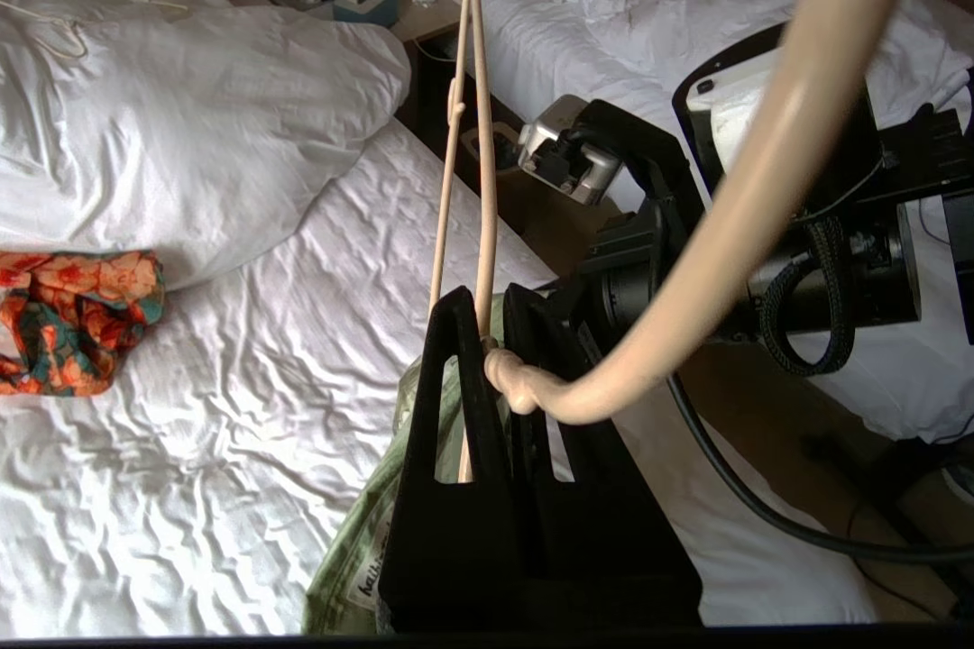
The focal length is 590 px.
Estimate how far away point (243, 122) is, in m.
0.985
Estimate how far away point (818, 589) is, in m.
0.767
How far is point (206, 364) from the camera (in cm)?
95.6
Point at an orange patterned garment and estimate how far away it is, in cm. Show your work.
Pixel: (7, 323)
Opposite edges: (17, 253), (17, 393)
Apparent span = 393 - 253 = 140 px
Physical span ~ 22.1 cm
Depth = focal length * physical span / apparent span = 590 * 22.1 / 140 = 93.1 cm
